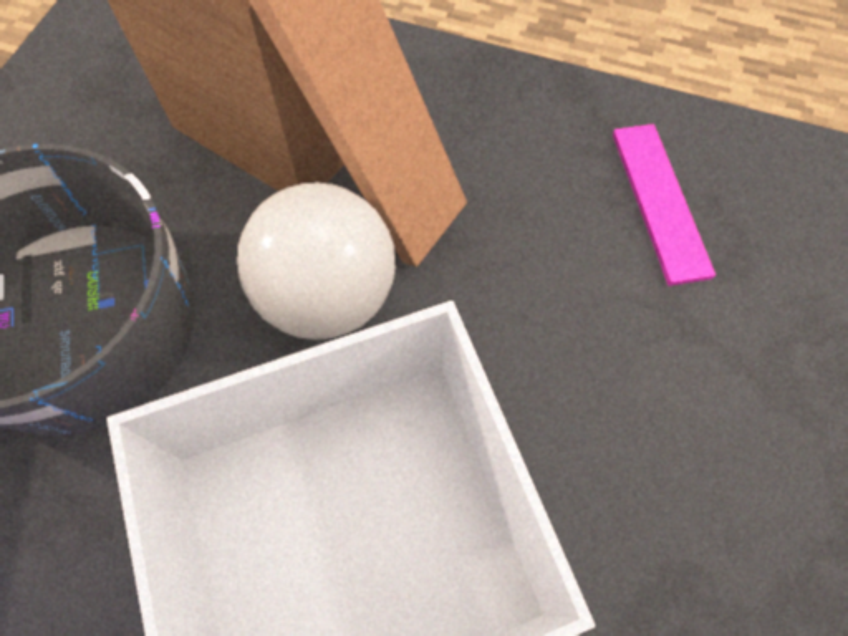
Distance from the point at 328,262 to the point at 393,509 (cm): 10 centimetres
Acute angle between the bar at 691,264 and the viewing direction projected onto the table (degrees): 11°
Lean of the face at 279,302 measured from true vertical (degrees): 27°
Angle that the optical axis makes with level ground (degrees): 66°
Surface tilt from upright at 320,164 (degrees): 0°
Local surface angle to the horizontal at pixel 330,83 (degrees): 63°
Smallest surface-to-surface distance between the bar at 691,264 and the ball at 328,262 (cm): 13 centimetres
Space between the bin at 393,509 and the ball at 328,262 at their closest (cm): 2 centimetres
